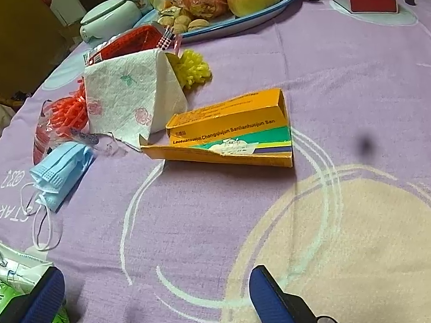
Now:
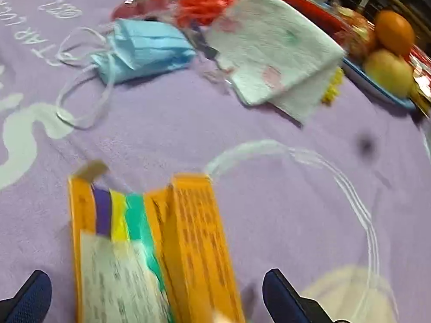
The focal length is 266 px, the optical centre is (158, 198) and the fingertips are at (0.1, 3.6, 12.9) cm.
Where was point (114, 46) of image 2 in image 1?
[40, 188]
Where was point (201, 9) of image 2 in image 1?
[69, 118]
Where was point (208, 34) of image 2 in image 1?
[91, 125]
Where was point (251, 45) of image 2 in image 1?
[116, 107]
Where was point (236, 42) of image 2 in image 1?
[109, 114]
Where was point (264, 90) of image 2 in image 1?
[145, 129]
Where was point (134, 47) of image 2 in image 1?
[47, 181]
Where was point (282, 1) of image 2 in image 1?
[104, 61]
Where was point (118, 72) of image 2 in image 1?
[53, 200]
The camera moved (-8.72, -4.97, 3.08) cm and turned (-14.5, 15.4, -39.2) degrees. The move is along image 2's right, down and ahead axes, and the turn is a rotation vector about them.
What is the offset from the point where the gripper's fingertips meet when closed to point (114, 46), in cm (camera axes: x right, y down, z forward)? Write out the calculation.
Same point in image 1: (40, 188)
Lens distortion: noticeable, but triangulation still works here
Without the rotation = (40, 188) rotated by (14.5, -15.4, 39.2) degrees = (0, -6)
Parallax in x = 0 - 114 = -114 px
Pixels from centre = 0 - 158 = -158 px
Depth = (focal length · move right - pixels from centre · move ahead) / parallax = (266 · (-8.72) - (-158) · 3.08) / (-114) = (-2319.52 - (-486.64)) / (-114) = -1832.88 / (-114) = 16.1 cm
Right of the camera ≈ -3.0 cm
Down from the camera ≈ -10.5 cm
Offset = (right, down, depth) - fingertips = (-3.0, -10.5, 16.1) - (0.1, 3.6, 12.9) = (-3.1, -14.1, 3.2) cm
Between the fingers? no
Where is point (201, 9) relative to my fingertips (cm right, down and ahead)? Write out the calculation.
Same point in image 1: (69, 118)
Lens distortion: too large to triangulate
Depth by eye ≈ 16.8 cm
Right of the camera ≈ 3.3 cm
Down from the camera ≈ -14.8 cm
Offset = (right, down, depth) - fingertips = (3.3, -14.8, 16.8) - (0.1, 3.6, 12.9) = (3.2, -18.4, 3.9) cm
Between the fingers? no
